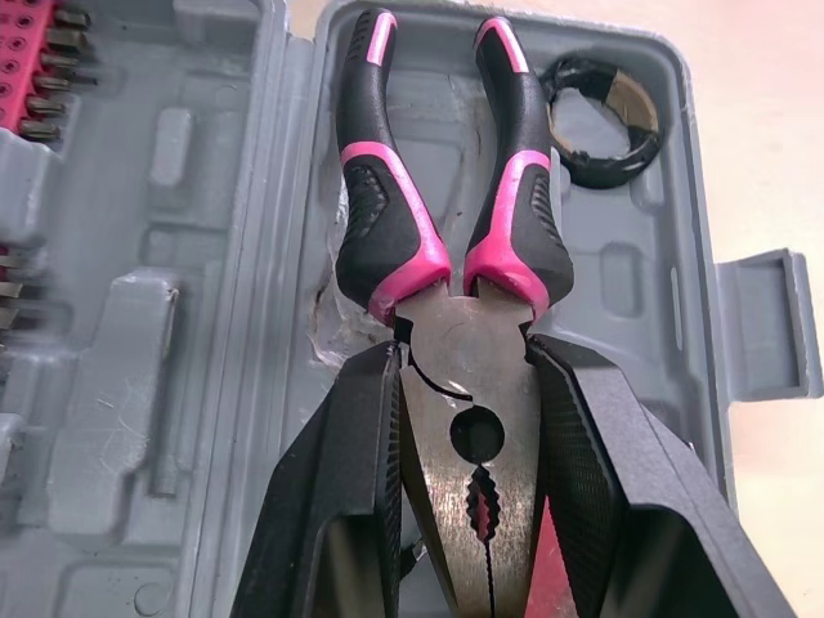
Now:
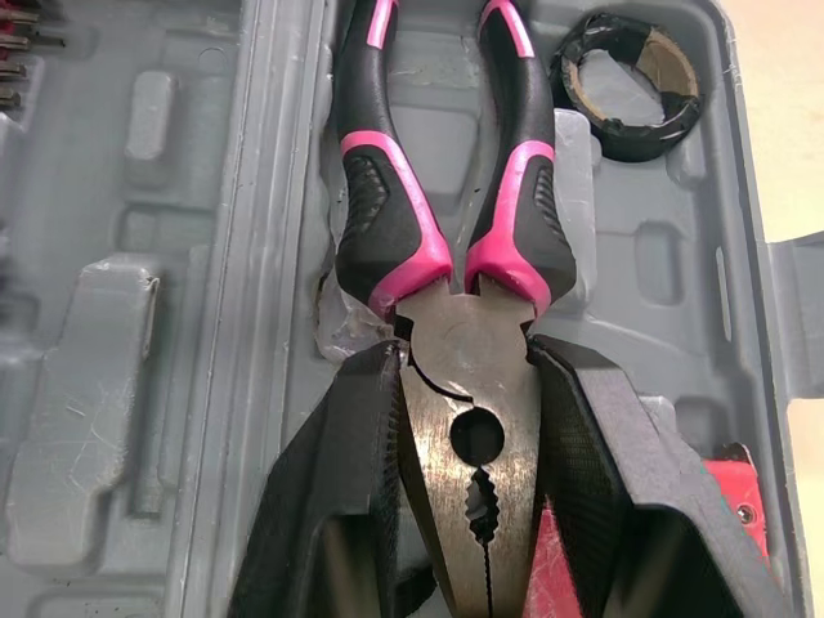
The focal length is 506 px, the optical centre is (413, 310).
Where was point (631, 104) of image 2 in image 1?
[598, 138]
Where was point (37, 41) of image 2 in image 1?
[74, 81]
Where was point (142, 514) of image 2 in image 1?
[160, 494]
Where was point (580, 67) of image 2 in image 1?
[552, 104]
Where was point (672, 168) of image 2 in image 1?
[635, 194]
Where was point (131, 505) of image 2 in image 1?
[152, 486]
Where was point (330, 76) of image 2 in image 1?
[329, 113]
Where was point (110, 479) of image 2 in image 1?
[134, 462]
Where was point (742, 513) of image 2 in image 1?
hidden
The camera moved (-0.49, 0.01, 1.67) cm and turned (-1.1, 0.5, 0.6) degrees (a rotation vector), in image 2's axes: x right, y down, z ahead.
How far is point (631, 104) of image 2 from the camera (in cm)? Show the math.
Match in image 1: (598, 138)
Lens distortion: small
Without the rotation = (598, 138) rotated by (1.1, -0.5, -0.6) degrees = (592, 126)
Disparity in x = 592 - 631 = -39 px
Pixels from centre = 592 - 413 = 179 px
Depth = (focal length * move right - pixels from centre * move ahead) / disparity = (506 * (-0.49) - 179 * 1.67) / (-39) = (-247.94 - 298.93) / (-39) = -546.87 / (-39) = 14.0 cm
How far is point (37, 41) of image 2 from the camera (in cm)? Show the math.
Match in image 1: (74, 81)
Lens distortion: small
Without the rotation = (74, 81) rotated by (1.1, -0.5, -0.6) degrees = (62, 71)
Disparity in y = 71 - 41 = 30 px
Pixels from centre = 71 - 310 = -239 px
Depth = (focal length * move down - pixels from centre * move ahead) / disparity = (506 * 0.01 - (-239) * 1.67) / 30 = (5.06 - (-399.13)) / 30 = 404.19 / 30 = 13.5 cm
